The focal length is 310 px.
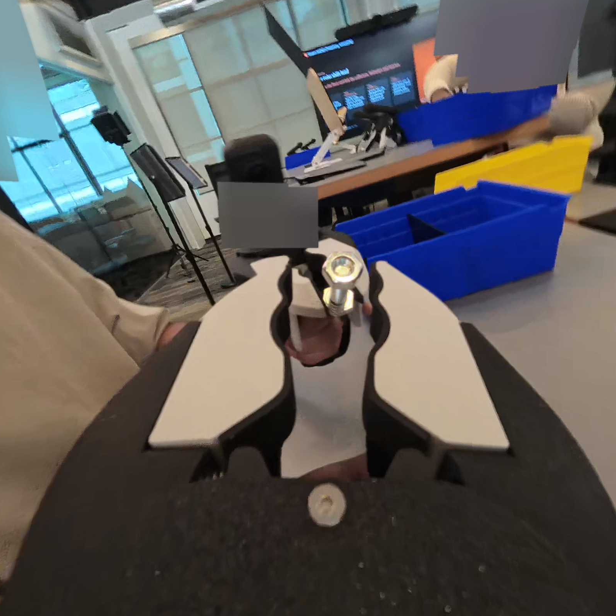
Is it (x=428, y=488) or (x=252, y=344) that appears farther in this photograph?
(x=252, y=344)

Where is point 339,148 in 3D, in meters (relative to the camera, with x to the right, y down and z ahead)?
(0.198, -0.978, 1.834)

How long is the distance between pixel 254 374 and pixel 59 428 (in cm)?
29.1

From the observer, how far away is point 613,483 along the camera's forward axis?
0.198 metres

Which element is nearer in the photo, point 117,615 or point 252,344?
point 117,615

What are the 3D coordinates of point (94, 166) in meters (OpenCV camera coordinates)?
(-2.790, -1.884, 4.252)

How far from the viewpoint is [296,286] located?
0.179 meters

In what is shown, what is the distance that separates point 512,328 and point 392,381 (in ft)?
1.132

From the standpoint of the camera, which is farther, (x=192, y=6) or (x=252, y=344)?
(x=192, y=6)

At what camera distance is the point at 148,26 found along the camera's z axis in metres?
3.721

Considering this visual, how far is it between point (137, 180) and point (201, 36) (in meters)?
2.057

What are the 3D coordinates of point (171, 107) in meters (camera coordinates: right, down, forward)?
(-1.912, -2.858, 4.412)

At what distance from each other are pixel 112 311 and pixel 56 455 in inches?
6.85

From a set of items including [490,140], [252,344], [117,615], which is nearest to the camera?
[117,615]

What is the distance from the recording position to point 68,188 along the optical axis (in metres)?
4.230

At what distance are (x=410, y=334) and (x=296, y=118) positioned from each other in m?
5.182

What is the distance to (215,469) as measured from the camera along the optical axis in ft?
0.225

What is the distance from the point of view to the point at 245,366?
0.081 metres

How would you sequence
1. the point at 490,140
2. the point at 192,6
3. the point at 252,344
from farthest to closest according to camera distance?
the point at 192,6, the point at 490,140, the point at 252,344

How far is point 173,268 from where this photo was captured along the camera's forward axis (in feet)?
14.202

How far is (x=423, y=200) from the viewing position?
54.7 cm

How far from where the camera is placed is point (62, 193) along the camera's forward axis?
4225mm

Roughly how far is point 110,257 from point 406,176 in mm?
4435
